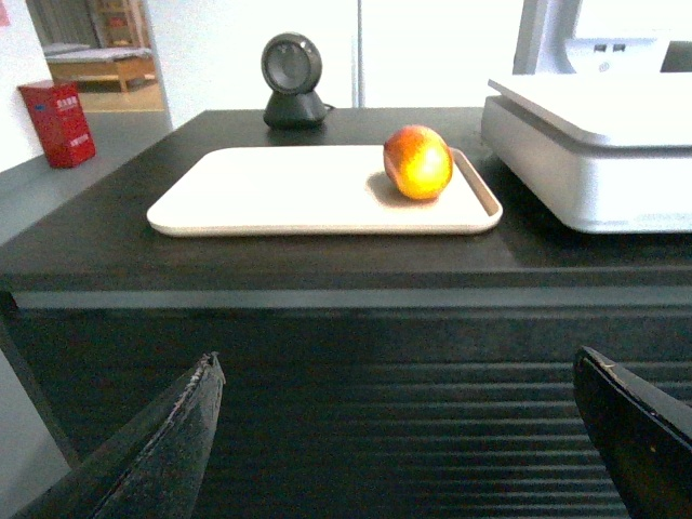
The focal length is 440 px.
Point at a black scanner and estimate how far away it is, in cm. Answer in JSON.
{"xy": [292, 82], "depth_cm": 67.1}
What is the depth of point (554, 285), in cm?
31.1
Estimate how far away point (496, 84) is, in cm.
48.2
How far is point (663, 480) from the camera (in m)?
0.074
